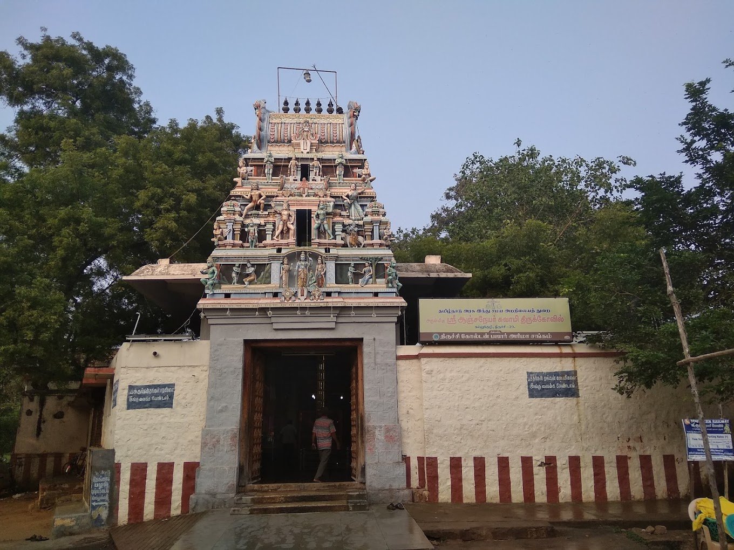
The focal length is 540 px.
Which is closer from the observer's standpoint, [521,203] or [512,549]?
[512,549]

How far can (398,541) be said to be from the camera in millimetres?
7773

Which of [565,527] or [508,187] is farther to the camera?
[508,187]

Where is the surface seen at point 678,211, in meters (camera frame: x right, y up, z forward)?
(5.76, 1.18, 9.99)

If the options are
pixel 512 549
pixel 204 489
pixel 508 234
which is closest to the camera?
pixel 512 549

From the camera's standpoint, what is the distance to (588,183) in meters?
30.6

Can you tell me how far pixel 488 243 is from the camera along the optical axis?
19.6m

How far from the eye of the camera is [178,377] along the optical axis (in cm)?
1088

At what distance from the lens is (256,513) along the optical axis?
955cm

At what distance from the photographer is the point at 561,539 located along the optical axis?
27.9 feet

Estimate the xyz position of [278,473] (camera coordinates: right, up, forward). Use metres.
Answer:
(-2.19, -4.94, 13.45)

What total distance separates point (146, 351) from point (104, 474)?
2394mm

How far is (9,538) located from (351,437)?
22.4 ft

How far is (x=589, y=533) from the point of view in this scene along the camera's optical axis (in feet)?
28.7

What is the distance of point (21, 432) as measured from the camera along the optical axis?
16344mm

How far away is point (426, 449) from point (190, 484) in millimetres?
4598

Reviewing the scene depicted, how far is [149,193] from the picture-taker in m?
17.9

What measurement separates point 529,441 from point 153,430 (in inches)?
292

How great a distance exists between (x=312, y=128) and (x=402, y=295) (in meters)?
5.16

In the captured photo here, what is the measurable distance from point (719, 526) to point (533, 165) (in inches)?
1087

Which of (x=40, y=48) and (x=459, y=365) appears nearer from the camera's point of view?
(x=459, y=365)

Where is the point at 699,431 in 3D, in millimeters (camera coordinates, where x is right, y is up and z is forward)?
(5214, -2448, 8477)

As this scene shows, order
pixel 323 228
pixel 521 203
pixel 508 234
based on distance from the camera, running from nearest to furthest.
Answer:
pixel 323 228
pixel 508 234
pixel 521 203
